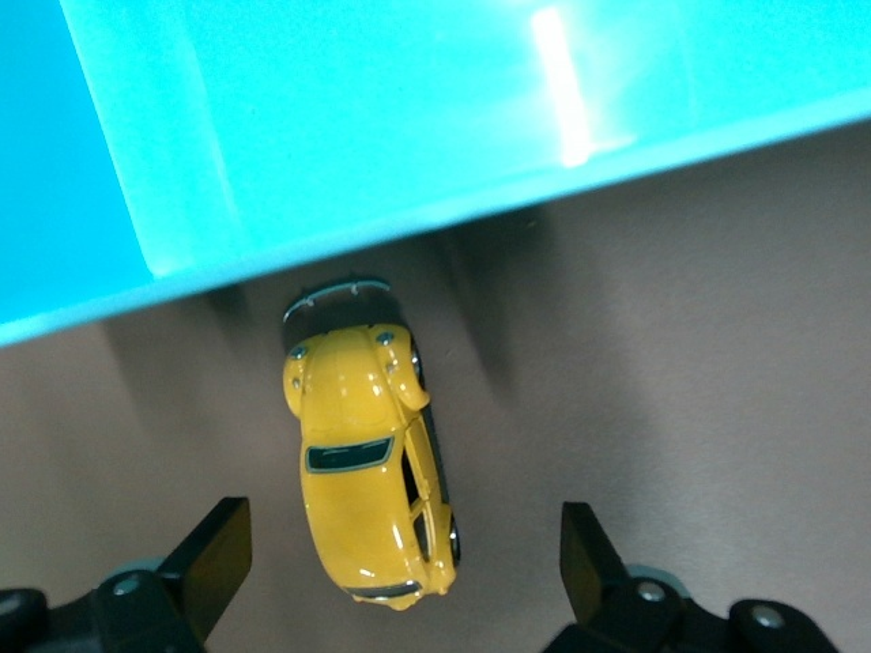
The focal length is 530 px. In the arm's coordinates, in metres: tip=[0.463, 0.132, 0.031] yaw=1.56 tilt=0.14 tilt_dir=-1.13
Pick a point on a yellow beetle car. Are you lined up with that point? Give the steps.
Yellow beetle car: at (383, 524)
Spot straight below the gripper: (412, 516)
Offset right in the picture ≈ -0.010 m
Offset up in the picture ≈ -0.002 m
Picture right, in the arm's axes = (cos(yaw), sin(yaw)) = (cos(1.56), sin(1.56)) = (0.011, 1.000)
Picture up, in the arm's axes = (-sin(yaw), cos(yaw)) = (-1.000, 0.011)
Move = offset right × picture right + offset up × picture up = -0.010 × (0.011, 1.000) + (-0.002) × (-1.000, 0.011) = (0.002, -0.010) m
New position = tip + move = (0.463, 0.132) + (0.002, -0.010) = (0.465, 0.122) m
Distance to move = √(0.002² + (-0.010)²) = 0.010 m
Lined up (within 0.02 m)? 0.010 < 0.02, so yes
